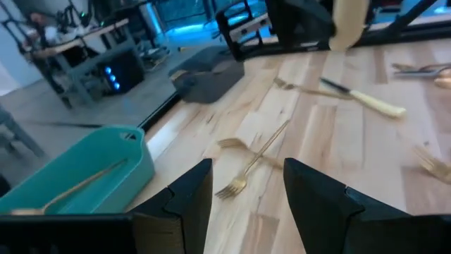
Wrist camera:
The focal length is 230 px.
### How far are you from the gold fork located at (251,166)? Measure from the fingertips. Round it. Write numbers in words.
twenty-six centimetres

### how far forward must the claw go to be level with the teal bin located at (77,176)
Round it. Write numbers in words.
twenty-six centimetres

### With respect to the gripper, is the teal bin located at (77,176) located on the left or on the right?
left

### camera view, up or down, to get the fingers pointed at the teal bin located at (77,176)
down

